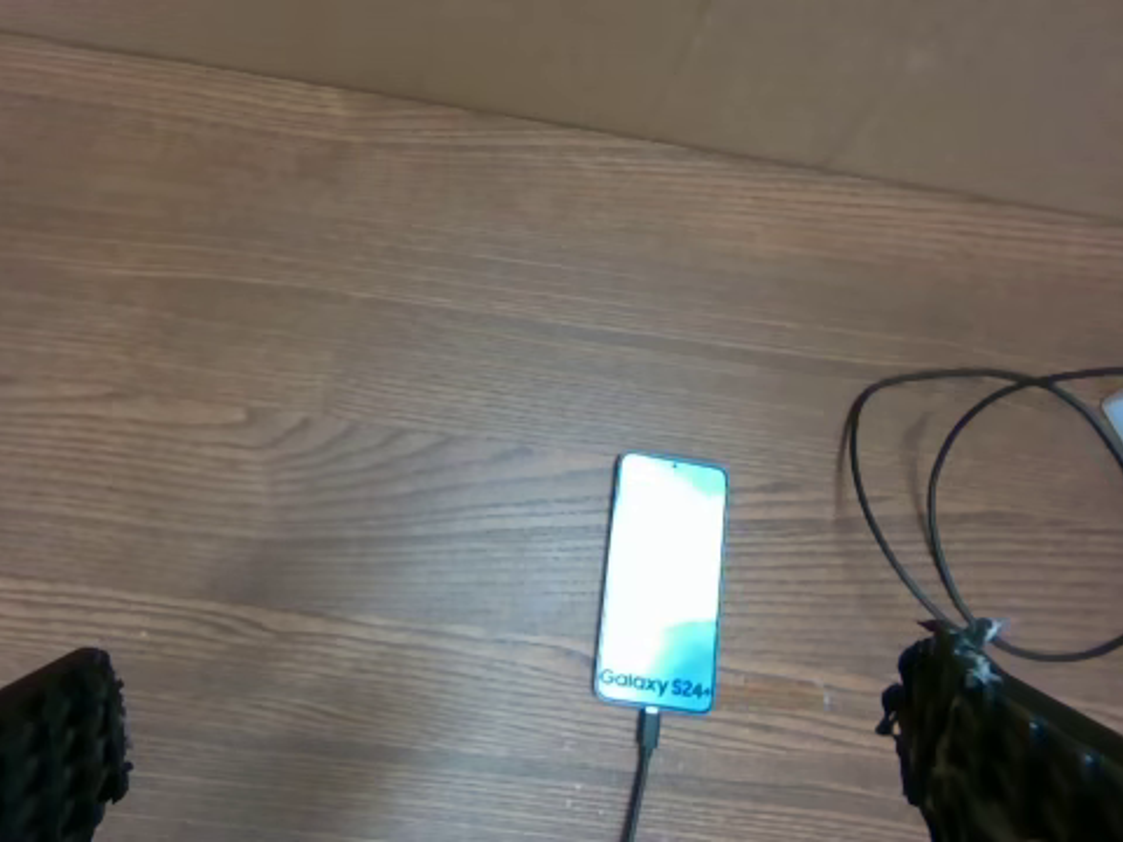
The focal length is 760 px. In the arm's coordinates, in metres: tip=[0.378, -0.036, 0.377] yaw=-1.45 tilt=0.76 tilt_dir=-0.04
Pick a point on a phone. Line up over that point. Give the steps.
Phone: pixel (665, 548)
Spot straight below the gripper: (390, 658)
Offset right in the image: about 0.173 m
Offset up in the image: about 0.070 m
Image right, in the arm's axes = (cos(yaw), sin(yaw)) = (cos(-1.45), sin(-1.45)) = (0.121, -0.993)
Image up, in the arm's axes = (-sin(yaw), cos(yaw)) = (0.993, 0.121)
Move = offset right * image right + offset up * image up = 0.173 * (0.121, -0.993) + 0.070 * (0.993, 0.121) = (0.090, -0.163) m
Goal = tip + move = (0.378, -0.036) + (0.090, -0.163) = (0.468, -0.199) m
Distance to move = sqrt(0.090^2 + (-0.163)^2) = 0.186 m
Already lined up (within 0.02 m)? 0.186 >= 0.02, so no
